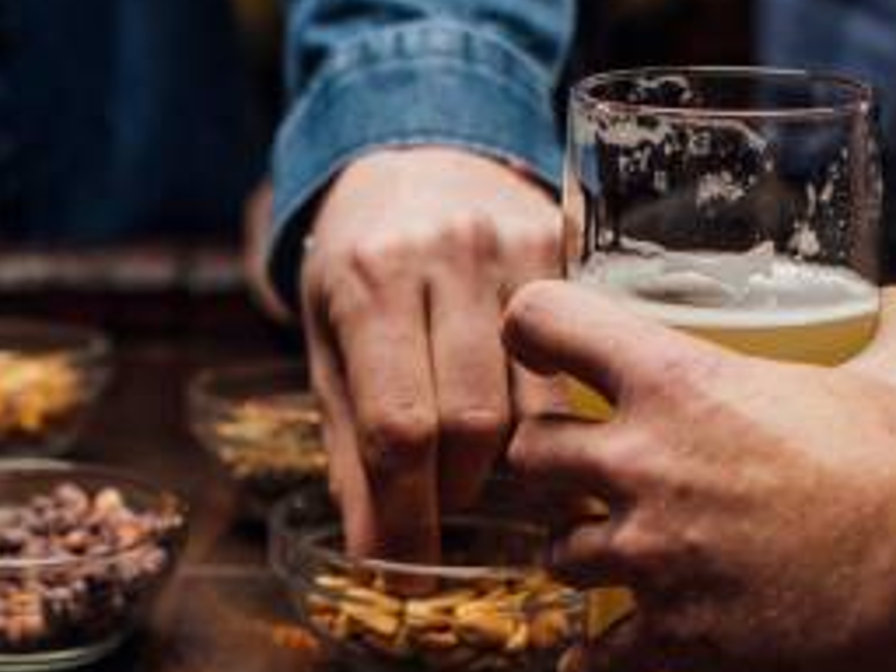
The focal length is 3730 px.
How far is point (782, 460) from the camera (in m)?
0.921
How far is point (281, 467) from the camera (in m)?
1.252
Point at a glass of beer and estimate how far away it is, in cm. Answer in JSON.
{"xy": [719, 274], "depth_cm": 100.9}
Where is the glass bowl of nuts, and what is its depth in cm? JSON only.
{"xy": [15, 561], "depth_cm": 111.4}
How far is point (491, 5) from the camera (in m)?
1.297
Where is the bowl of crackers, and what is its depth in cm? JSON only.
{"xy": [428, 603], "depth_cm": 108.3}
